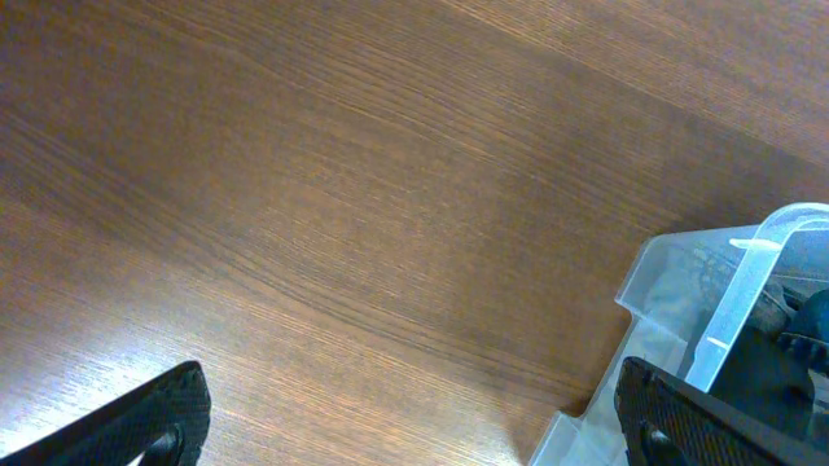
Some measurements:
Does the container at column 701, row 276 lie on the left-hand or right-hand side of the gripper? Right.
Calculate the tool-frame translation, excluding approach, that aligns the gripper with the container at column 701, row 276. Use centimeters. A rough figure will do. Right 19 cm and down 7 cm.
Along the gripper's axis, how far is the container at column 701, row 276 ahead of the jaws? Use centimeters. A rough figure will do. 16 cm.
